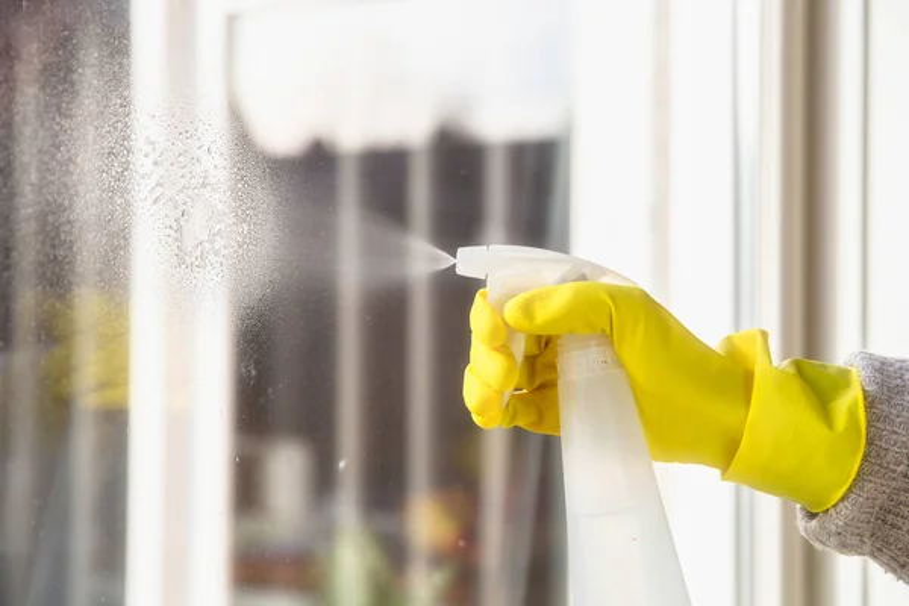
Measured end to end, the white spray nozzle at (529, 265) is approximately 100 mm.
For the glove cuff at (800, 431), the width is 87 mm.
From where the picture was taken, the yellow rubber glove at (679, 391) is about 874 mm away.
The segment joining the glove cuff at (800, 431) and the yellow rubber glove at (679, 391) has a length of 76 mm.
